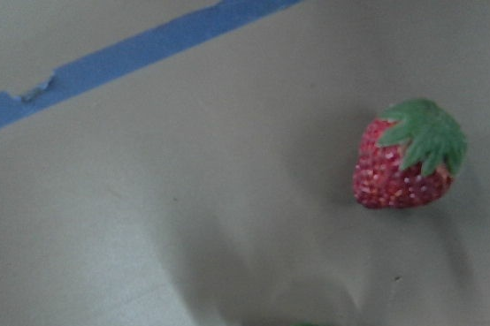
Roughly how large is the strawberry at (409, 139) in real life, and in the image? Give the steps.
True span ≈ 3.2 cm
Edges: (409, 101), (409, 206)
Span in pixels = 206 − 101 = 105 px
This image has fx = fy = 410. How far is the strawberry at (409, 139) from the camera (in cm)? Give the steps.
Depth = focal length × true span / span in pixels = 410 × 3.2 / 105 = 12.5 cm
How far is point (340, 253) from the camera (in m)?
0.154
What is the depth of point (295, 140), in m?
0.145
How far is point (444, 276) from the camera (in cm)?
15.9
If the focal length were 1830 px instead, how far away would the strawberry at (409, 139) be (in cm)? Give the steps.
Depth = focal length × true span / span in pixels = 1830 × 3.2 / 105 = 55.8 cm
